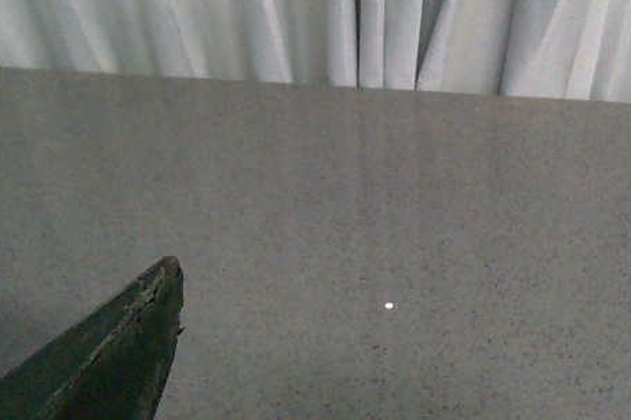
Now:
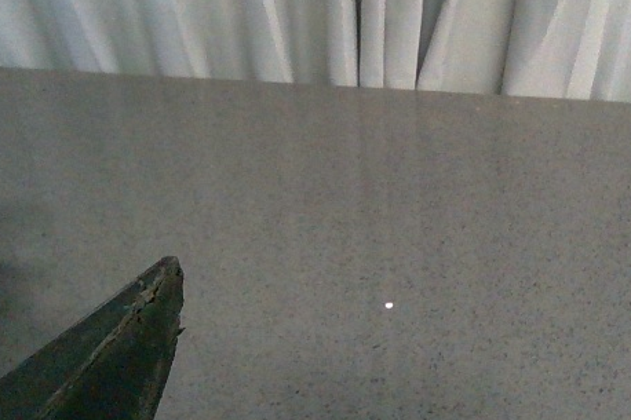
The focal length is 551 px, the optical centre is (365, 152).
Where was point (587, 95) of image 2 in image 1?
[586, 96]
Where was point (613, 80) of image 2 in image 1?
[612, 81]
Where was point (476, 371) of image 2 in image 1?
[476, 371]
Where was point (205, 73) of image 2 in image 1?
[205, 73]
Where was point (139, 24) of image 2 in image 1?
[138, 24]
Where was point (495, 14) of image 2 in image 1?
[494, 15]
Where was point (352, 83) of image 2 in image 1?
[351, 83]
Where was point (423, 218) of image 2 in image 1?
[423, 218]
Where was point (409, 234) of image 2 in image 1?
[409, 235]
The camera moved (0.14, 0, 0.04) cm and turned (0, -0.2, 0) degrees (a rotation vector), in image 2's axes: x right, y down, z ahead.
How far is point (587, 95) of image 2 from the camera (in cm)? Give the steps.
In image 1: (586, 96)
Lens distortion: small
Corrected for the turn = (586, 96) rotated by (0, 0.2, 0) degrees = (588, 96)
Shift in x = 588 - 587 = 1 px, too small to triangulate
Depth by eye ≈ 64.1 cm
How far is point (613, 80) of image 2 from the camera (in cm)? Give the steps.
In image 1: (612, 81)
Lens distortion: small
Corrected for the turn = (612, 81) rotated by (0, 0.2, 0) degrees = (614, 81)
Shift in x = 614 - 613 = 1 px, too small to triangulate
Depth by eye ≈ 63.1 cm
